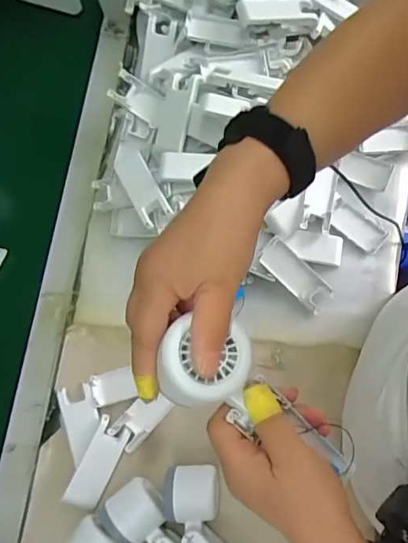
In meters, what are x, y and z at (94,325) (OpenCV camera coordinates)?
(-0.132, 0.070, 0.607)

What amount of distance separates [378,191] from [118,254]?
347 mm

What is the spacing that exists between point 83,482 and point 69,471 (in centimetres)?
2.3

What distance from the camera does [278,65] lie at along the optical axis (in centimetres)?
63.0

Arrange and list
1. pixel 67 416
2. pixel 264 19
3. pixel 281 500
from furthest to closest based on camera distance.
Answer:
1. pixel 264 19
2. pixel 67 416
3. pixel 281 500

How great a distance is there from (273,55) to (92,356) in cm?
44.1

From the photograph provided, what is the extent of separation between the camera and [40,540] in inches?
20.96

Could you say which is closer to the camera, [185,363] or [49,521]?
[185,363]

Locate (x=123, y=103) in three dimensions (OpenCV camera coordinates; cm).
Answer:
(-9.4, -20.2, 63.0)

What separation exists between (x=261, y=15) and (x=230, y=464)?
1.815 feet

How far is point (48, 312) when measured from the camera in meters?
0.620

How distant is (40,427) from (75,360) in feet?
0.286

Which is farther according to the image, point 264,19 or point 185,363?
point 264,19

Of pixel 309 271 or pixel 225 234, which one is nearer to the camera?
pixel 225 234

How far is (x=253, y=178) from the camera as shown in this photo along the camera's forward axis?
29.3cm

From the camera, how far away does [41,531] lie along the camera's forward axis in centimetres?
53.5

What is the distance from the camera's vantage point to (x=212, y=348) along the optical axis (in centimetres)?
28.3

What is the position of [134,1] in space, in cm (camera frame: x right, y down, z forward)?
(-8.4, -34.7, 68.1)

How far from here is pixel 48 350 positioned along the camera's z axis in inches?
23.89

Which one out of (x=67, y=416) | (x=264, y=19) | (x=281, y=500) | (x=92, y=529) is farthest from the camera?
(x=264, y=19)

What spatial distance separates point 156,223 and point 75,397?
230mm

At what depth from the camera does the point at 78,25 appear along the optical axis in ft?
2.555

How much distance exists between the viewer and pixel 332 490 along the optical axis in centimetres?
27.3
